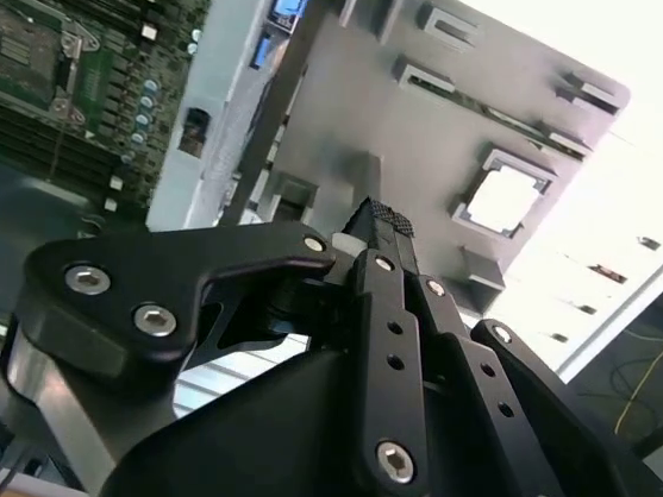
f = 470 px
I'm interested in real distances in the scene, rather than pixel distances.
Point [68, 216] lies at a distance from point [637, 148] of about 43 cm.
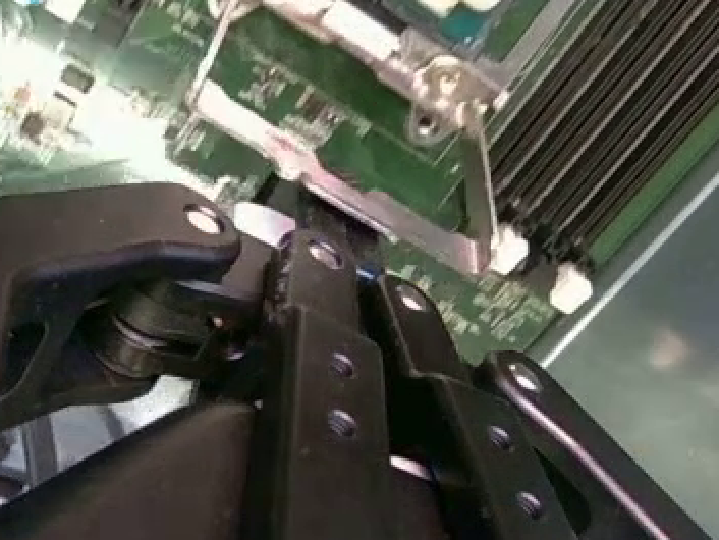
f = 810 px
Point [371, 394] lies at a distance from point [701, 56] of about 14 cm.
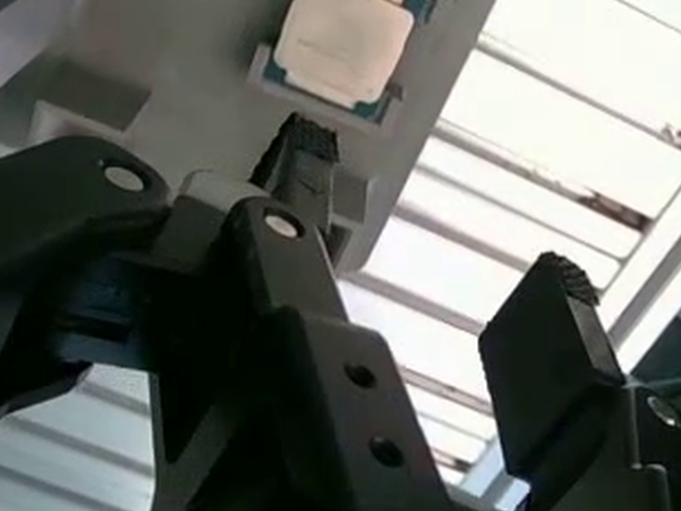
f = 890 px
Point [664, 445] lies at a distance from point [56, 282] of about 8 cm.
